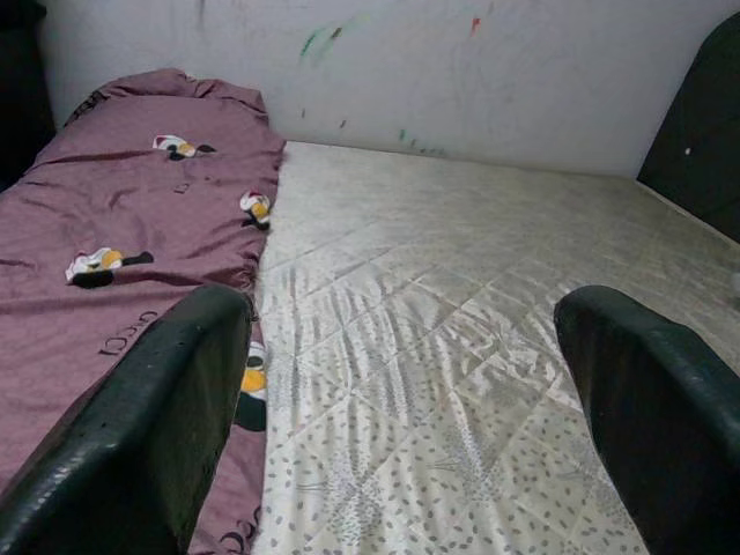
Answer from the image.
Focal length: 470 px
(1) From the camera, how far is the spot at x=572, y=190? (Unit: metres) Reply in plain English.
Solution: The distance between the lens and the spot at x=572, y=190 is 1.429 m.
(2) What is the distance between the camera and the spot at x=505, y=283? (Unit: metres) Reply in plain English.
Solution: The spot at x=505, y=283 is at a depth of 0.892 m.
(3) From the camera, how far is the spot at x=554, y=527? (Unit: metres) Reply in plain English.
Solution: The distance from the camera to the spot at x=554, y=527 is 0.492 m.
(4) Can you tell how much farther the camera is from the spot at x=271, y=287 than from the spot at x=387, y=372? (Unit: metres) Reply in plain English.
Solution: The spot at x=271, y=287 is farther from the camera than the spot at x=387, y=372 by 0.123 m.
(5) How far back from the lens is the spot at x=93, y=369? (Unit: metres) Reply in plain English.
Solution: Relative to the camera, the spot at x=93, y=369 sits at a depth of 0.541 m.
